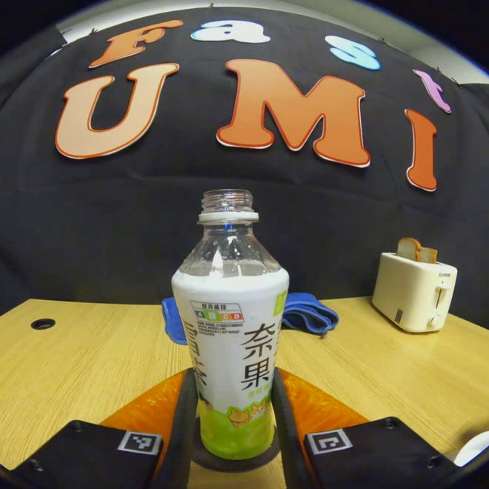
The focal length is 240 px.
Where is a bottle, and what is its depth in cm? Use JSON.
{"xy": [229, 280], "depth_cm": 8.8}
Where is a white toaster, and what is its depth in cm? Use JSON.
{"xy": [413, 290], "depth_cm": 36.2}
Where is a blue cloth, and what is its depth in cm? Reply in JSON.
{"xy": [311, 317], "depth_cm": 39.0}
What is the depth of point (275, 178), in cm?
42.9
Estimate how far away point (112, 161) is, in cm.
37.7
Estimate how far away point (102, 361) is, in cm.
27.4
